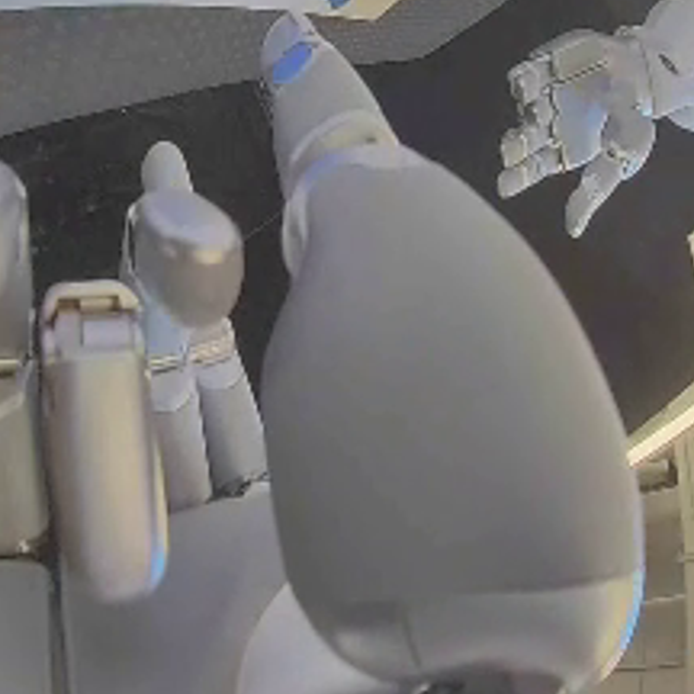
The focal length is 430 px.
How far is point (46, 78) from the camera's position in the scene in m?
0.159

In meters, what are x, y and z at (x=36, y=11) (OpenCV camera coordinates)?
(-0.120, -0.100, 0.116)

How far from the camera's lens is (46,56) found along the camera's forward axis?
0.472 feet

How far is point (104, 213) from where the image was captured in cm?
63.0

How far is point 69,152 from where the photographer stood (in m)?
0.566

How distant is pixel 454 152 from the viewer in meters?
1.010

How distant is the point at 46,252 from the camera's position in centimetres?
56.9

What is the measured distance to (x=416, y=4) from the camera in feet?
1.324

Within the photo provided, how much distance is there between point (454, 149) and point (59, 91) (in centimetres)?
97.6

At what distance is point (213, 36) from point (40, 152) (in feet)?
1.642

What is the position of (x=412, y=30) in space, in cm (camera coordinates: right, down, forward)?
(9.8, -33.3, 51.1)

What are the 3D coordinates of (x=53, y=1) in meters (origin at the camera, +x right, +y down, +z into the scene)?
(-0.112, -0.102, 0.116)

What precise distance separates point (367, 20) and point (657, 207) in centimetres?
102.6

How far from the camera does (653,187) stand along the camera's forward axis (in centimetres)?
97.2

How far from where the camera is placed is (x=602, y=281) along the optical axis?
1082 mm
